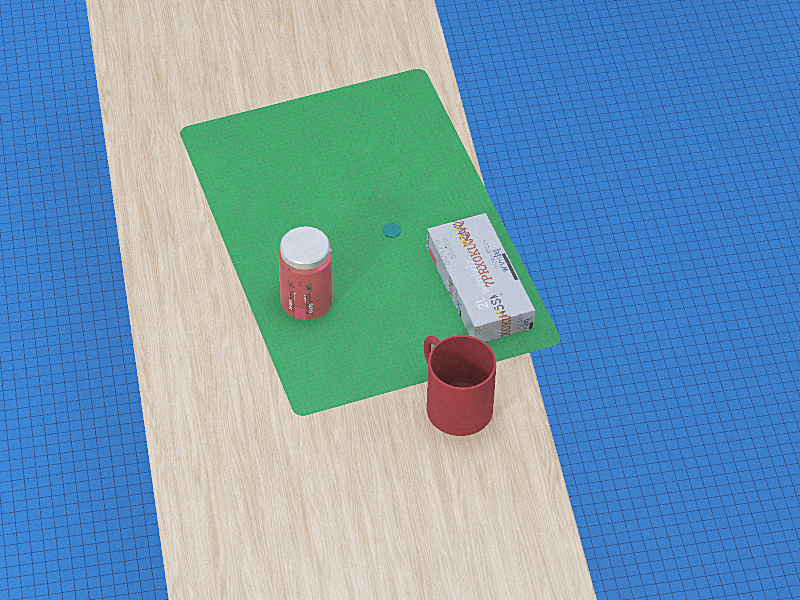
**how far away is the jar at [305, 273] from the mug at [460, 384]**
approximately 0.8 feet

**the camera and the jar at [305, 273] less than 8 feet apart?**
no

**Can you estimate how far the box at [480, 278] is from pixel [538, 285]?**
approximately 2.9 feet

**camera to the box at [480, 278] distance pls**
approximately 10.5 feet

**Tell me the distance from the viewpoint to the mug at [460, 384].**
approximately 10.3 feet

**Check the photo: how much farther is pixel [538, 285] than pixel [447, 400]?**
approximately 3.4 feet

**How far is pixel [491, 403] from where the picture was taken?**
approximately 10.1 feet

